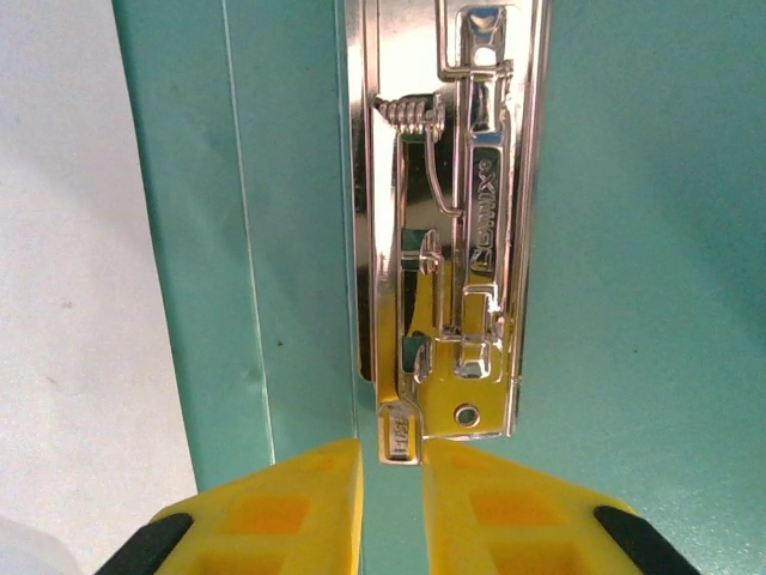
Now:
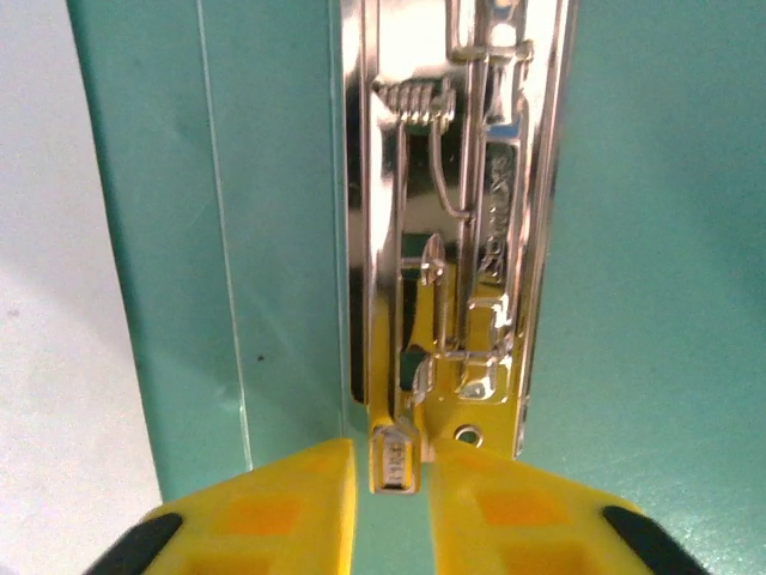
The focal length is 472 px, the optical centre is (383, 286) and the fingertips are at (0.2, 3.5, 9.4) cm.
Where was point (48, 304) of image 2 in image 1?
[97, 298]
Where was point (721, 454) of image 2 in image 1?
[703, 430]
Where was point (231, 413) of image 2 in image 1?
[255, 394]
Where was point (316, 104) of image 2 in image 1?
[326, 119]
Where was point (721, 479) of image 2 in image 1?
[705, 454]
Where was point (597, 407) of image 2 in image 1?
[586, 387]
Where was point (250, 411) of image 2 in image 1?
[271, 392]
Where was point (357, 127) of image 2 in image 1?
[361, 137]
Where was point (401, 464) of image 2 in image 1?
[405, 437]
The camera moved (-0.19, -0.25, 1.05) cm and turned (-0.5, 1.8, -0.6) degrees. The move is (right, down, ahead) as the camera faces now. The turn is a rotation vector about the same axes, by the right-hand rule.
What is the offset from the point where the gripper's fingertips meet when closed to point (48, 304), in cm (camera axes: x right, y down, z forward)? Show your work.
Same point in image 1: (97, 298)
Lens distortion: small
Corrected for the turn = (97, 298) rotated by (0.5, -1.8, 0.6) degrees = (76, 291)
Shift in x = 76 - 48 = 28 px
Pixels from centre = 76 - 383 = -307 px
Depth = (focal length * move right - pixels from centre * move ahead) / shift = (472 * (-0.19) - (-307) * 1.05) / 28 = (-89.68 - (-322.35)) / 28 = 232.67 / 28 = 8.3 cm
Right of the camera = (x - centre x) * depth / focal length = (48 - 383) * 8.3 / 472 = -5.9 cm
Down from the camera = (y - centre y) * depth / focal length = (304 - 286) * 8.3 / 472 = 0.3 cm
From the fingertips = (right, down, depth) - fingertips = (-5.9, 0.3, 8.3) - (0.2, 3.5, 9.4) = (-6.1, -3.2, -1.1) cm
If I closed now, would that point be between the fingertips? no
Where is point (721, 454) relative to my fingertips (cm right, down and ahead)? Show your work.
Same point in image 1: (703, 430)
Lens distortion: small
Corrected for the turn = (703, 430) rotated by (0.5, -1.8, 0.6) degrees = (680, 426)
Shift in x = 680 - 721 = -41 px
Pixels from centre = 680 - 383 = 297 px
Depth = (focal length * move right - pixels from centre * move ahead) / shift = (472 * (-0.19) - 297 * 1.05) / (-41) = (-89.68 - 311.85) / (-41) = -401.53 / (-41) = 9.8 cm
Right of the camera = (x - centre x) * depth / focal length = (721 - 383) * 9.8 / 472 = 7.0 cm
Down from the camera = (y - centre y) * depth / focal length = (454 - 286) * 9.8 / 472 = 3.5 cm
From the fingertips = (right, down, depth) - fingertips = (7.0, 3.5, 9.8) - (0.2, 3.5, 9.4) = (6.8, 0.0, 0.4) cm
If I closed now, would that point be between the fingertips? no
